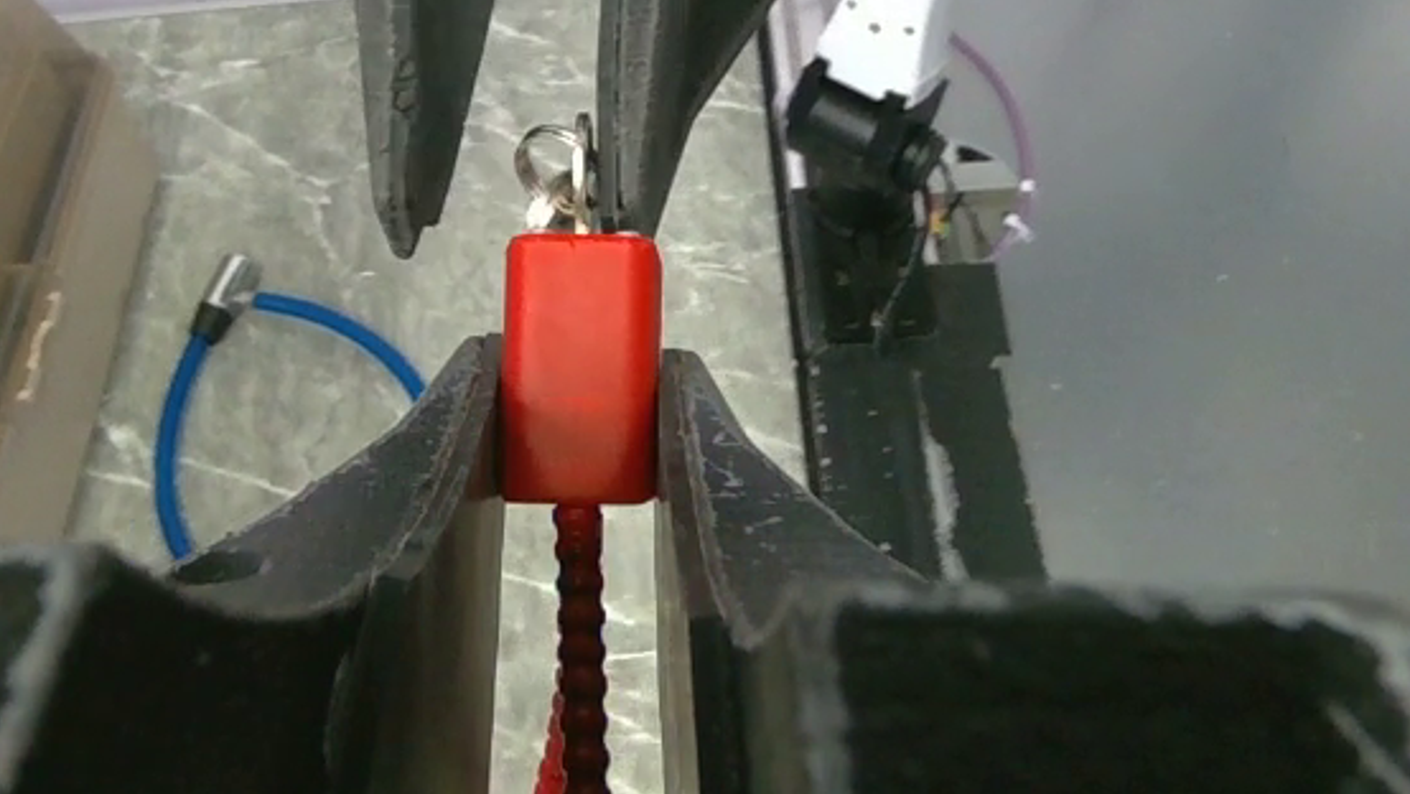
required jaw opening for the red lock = 1.7 centimetres
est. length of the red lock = 2.9 centimetres
